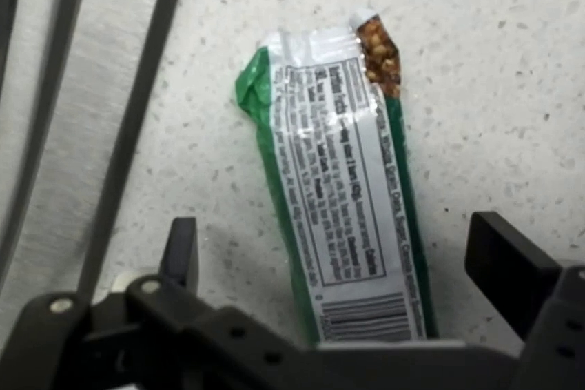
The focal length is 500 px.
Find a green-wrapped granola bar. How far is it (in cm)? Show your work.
Location: (344, 177)
Edges: (270, 192), (407, 173)
Apparent span = sqrt((407 - 270)^2 + (192 - 173)^2) = 138 px
Real span: about 4.0 cm
Distance from the camera = focal length * real span / apparent span = 500 * 4.0 / 138 = 14.5 cm
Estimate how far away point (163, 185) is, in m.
0.174
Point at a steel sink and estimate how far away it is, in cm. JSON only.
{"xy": [96, 74], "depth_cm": 16.2}
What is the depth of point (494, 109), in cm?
15.8
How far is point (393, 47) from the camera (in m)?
0.140
